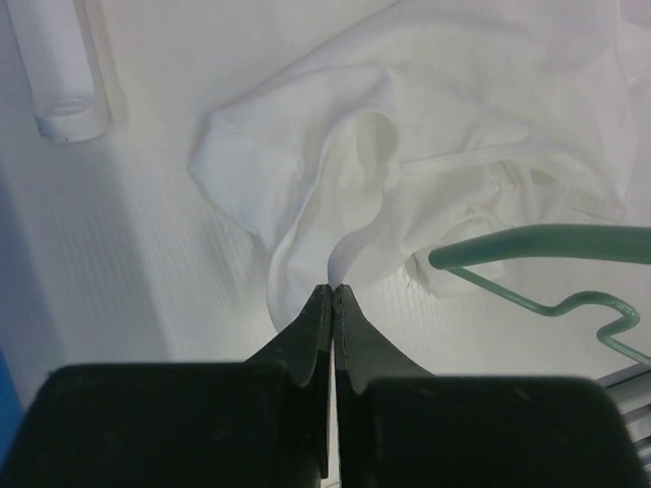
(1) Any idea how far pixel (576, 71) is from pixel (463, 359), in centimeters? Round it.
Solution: ~20 centimeters.
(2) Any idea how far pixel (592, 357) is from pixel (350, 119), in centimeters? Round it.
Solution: ~27 centimeters.
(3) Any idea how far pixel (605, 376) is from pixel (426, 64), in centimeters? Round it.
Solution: ~29 centimeters.
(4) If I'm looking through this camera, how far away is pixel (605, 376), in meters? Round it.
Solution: ~0.32 meters.
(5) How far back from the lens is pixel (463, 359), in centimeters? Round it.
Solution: ~29 centimeters.
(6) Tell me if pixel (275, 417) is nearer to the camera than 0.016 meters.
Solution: No.
